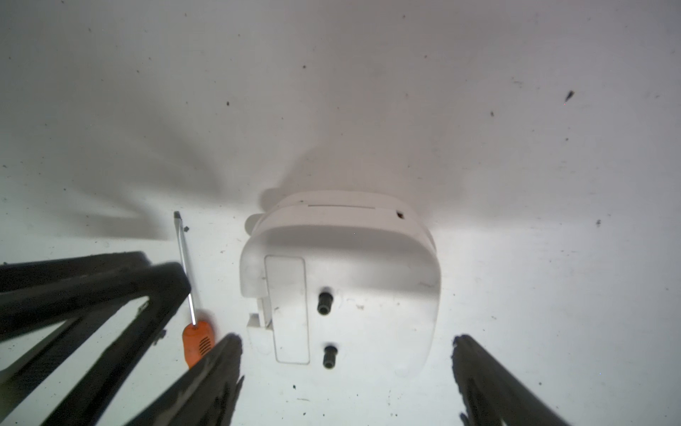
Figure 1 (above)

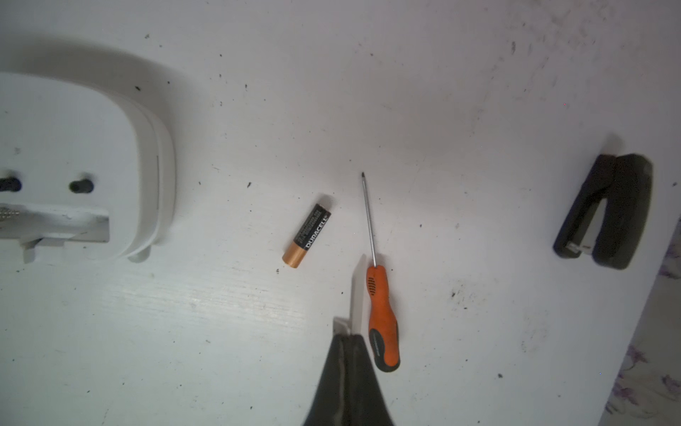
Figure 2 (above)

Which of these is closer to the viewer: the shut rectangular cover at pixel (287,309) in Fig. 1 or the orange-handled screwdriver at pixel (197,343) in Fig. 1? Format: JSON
{"answer": "shut rectangular cover"}
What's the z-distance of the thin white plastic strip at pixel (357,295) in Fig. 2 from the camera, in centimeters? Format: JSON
{"answer_cm": 21.2}
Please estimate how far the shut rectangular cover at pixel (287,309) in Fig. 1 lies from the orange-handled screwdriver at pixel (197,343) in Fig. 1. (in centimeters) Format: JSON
{"answer_cm": 9.3}
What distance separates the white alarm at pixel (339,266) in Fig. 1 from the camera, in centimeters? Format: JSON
{"answer_cm": 10.0}
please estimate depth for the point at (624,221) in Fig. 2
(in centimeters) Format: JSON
{"answer_cm": 21.3}
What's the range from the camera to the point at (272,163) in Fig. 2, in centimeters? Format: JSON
{"answer_cm": 18.0}
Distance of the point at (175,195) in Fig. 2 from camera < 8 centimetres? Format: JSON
{"answer": false}
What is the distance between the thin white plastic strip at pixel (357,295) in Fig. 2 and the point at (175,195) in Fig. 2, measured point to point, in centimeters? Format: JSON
{"answer_cm": 16.0}
